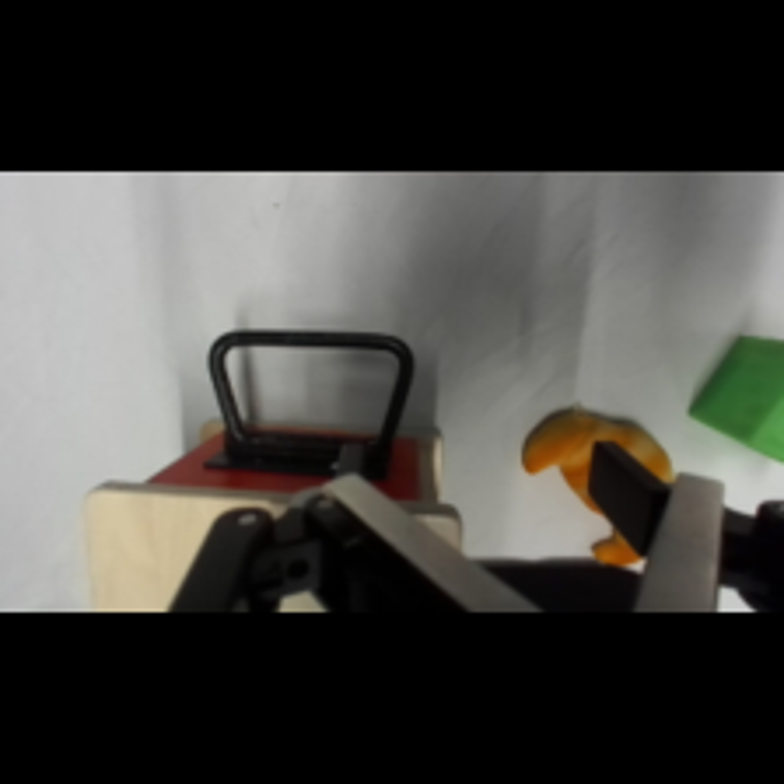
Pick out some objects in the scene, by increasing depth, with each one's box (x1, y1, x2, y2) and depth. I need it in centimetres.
green block: [690, 336, 784, 462], 22.8 cm
orange toy: [522, 406, 676, 567], 25.2 cm

